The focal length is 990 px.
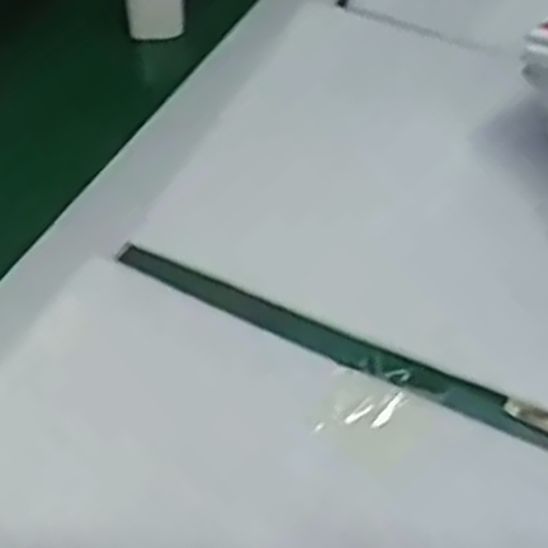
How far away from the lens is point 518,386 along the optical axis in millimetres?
745

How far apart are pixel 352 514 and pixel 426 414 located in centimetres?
6.6

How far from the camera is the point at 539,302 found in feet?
2.320

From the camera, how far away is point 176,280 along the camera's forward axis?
59.2cm

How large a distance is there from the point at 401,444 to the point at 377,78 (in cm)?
28.9

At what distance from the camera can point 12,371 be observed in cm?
54.8

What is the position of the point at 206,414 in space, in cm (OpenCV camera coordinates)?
(-3.7, 7.5, 53.2)

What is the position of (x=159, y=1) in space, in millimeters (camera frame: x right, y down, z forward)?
(-86, -204, 740)

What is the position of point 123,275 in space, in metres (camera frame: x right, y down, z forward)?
(-0.091, 0.001, 0.592)

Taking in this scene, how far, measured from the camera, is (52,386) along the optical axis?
1.787ft

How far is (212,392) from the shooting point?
21.15 inches

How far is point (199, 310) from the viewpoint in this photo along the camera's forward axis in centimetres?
57.4

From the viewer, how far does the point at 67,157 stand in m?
0.715

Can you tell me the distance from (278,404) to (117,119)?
0.294 metres

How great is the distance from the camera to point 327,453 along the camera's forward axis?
51.6 cm
